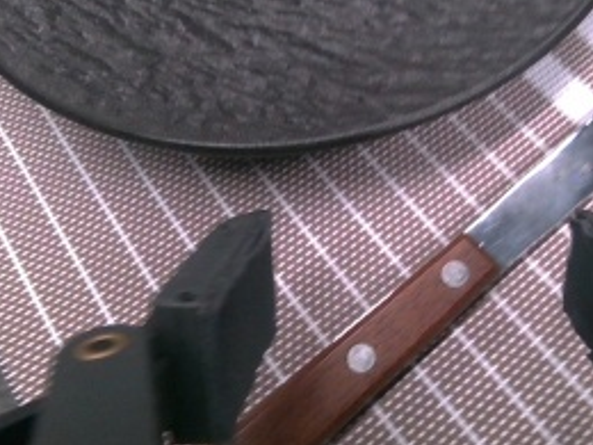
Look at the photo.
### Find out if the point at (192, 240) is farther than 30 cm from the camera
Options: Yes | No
No

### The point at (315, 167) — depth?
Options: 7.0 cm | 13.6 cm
13.6 cm

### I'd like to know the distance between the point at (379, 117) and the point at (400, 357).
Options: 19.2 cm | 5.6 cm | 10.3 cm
5.6 cm

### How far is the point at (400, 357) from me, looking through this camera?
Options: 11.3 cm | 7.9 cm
11.3 cm

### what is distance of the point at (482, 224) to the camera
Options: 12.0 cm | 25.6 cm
12.0 cm

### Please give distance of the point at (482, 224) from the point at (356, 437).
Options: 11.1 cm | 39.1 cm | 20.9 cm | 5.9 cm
5.9 cm

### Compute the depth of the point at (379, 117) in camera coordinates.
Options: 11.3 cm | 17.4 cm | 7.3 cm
11.3 cm

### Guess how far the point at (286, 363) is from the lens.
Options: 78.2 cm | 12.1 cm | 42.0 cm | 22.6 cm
12.1 cm

